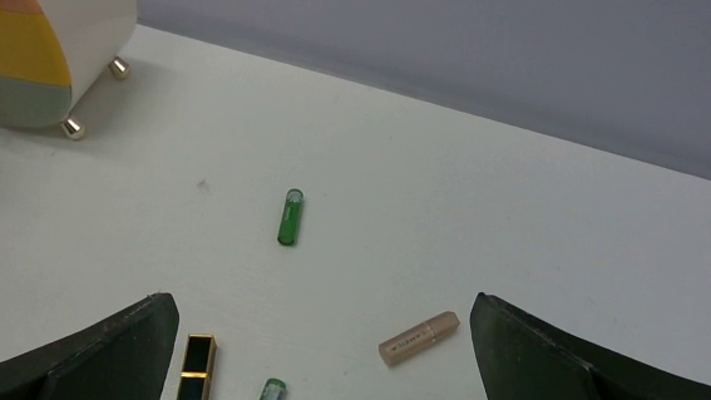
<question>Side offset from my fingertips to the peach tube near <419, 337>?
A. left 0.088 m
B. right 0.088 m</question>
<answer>B. right 0.088 m</answer>
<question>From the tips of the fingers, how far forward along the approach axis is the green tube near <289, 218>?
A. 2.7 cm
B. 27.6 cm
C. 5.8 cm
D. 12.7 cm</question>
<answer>B. 27.6 cm</answer>
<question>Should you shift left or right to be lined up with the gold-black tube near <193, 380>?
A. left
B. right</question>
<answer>A. left</answer>
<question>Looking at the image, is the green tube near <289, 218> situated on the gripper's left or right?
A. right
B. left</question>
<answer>B. left</answer>
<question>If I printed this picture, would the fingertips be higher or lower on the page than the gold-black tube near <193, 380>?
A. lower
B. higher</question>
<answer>B. higher</answer>
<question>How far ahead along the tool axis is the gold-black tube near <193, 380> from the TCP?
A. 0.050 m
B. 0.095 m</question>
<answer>B. 0.095 m</answer>
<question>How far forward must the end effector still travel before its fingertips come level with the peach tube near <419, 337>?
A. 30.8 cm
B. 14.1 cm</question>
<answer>B. 14.1 cm</answer>
